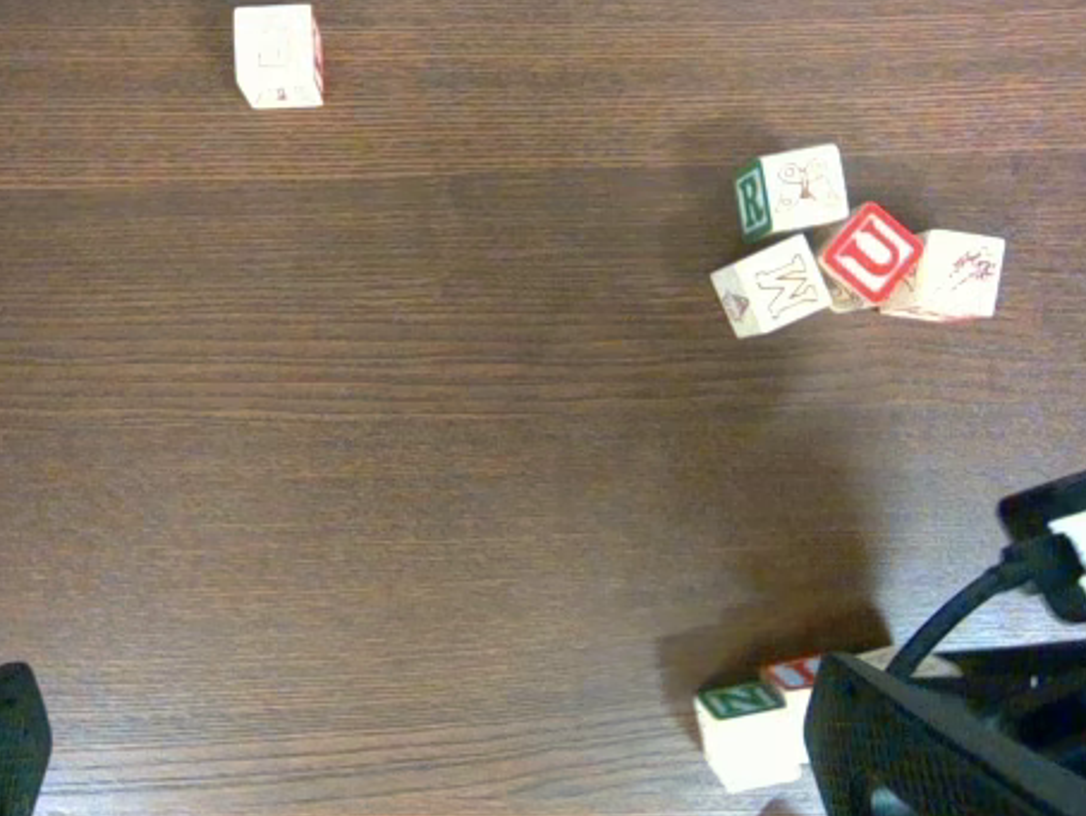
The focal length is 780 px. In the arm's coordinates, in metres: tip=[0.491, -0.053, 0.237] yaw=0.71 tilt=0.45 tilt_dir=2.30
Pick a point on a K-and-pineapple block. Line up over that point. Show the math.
K-and-pineapple block: pixel (769, 285)
Spot straight below the gripper: (435, 501)
Offset right in the image: about 0.130 m
Offset up in the image: about 0.090 m
Image right, in the arm's axes = (cos(yaw), sin(yaw)) = (cos(0.71), sin(0.71)) = (0.758, 0.652)
Image up, in the arm's axes = (-sin(yaw), cos(yaw)) = (-0.652, 0.758)
Move = offset right * image right + offset up * image up = 0.130 * (0.758, 0.652) + 0.090 * (-0.652, 0.758) = (0.040, 0.153) m
Target = tip + move = (0.491, -0.053) + (0.040, 0.153) = (0.531, 0.100) m
Length of the move = sqrt(0.040^2 + 0.153^2) = 0.158 m
Already lined up (within 0.02 m)? 0.158 >= 0.02, so no
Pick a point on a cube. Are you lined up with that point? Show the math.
Cube: pixel (278, 51)
Spot straight below the gripper: (435, 501)
Offset right in the image: about -0.062 m
Offset up in the image: about 0.179 m
Image right, in the arm's axes = (cos(yaw), sin(yaw)) = (cos(0.71), sin(0.71)) = (0.758, 0.652)
Image up, in the arm's axes = (-sin(yaw), cos(yaw)) = (-0.652, 0.758)
Move = offset right * image right + offset up * image up = -0.062 * (0.758, 0.652) + 0.179 * (-0.652, 0.758) = (-0.164, 0.095) m
Target = tip + move = (0.491, -0.053) + (-0.164, 0.095) = (0.327, 0.042) m
Length of the move = sqrt((-0.164)^2 + 0.095^2) = 0.190 m
Lined up (within 0.02 m)? 0.190 >= 0.02, so no
